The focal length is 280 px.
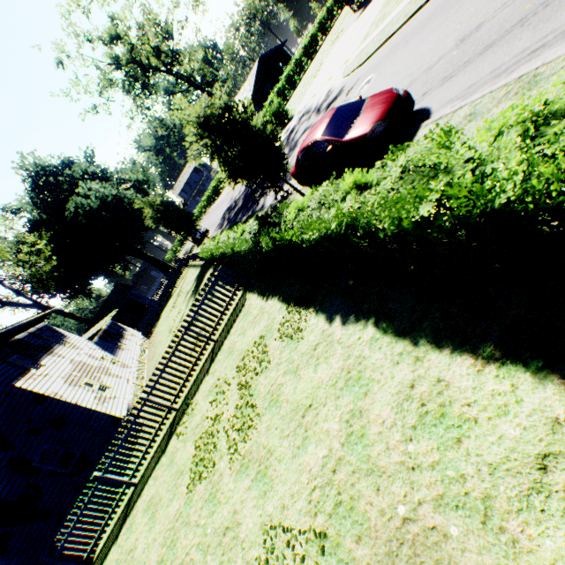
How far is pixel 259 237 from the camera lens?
806 cm

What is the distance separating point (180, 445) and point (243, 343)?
13.2 ft

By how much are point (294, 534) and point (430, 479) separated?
2.38 meters

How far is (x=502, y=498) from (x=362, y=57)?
65.9ft

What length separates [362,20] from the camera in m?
23.2

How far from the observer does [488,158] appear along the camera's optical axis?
103 inches

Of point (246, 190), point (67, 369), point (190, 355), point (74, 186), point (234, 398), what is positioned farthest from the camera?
point (74, 186)

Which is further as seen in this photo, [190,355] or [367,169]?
[190,355]

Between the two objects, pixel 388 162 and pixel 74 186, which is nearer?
pixel 388 162

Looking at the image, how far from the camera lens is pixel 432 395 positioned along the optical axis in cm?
368

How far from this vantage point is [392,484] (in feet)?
11.6

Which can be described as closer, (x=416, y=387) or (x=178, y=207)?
(x=416, y=387)

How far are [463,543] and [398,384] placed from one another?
1.75m

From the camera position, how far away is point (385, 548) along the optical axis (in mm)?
3246

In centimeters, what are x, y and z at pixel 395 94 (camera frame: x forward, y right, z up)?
(750, 299, 498)

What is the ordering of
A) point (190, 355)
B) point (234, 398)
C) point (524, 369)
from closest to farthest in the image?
point (524, 369) → point (234, 398) → point (190, 355)

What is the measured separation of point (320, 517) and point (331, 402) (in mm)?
1618

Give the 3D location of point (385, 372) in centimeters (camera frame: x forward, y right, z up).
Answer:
(443, 161, -142)

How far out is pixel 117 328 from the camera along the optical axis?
30047 millimetres

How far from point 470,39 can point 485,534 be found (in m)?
10.5

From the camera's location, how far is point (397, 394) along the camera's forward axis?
4.08m

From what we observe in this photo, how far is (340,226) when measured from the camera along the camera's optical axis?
15.3 ft

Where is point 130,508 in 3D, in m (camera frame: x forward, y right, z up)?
(10.39, -5.60, -8.33)
